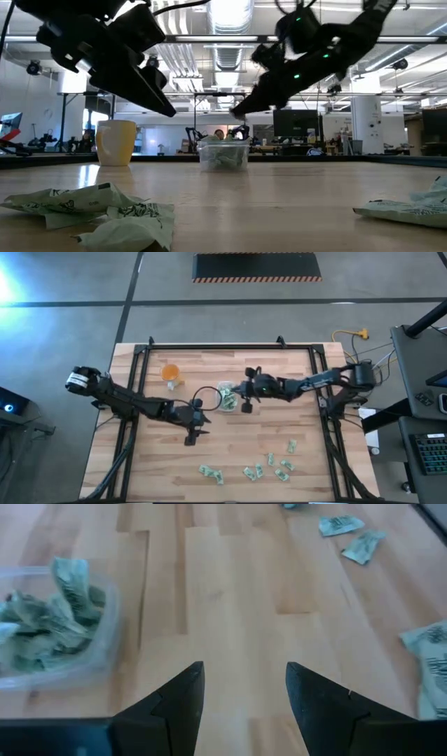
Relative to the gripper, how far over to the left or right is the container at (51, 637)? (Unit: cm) 13.8 centimeters to the left
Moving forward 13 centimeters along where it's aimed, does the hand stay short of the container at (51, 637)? Nope
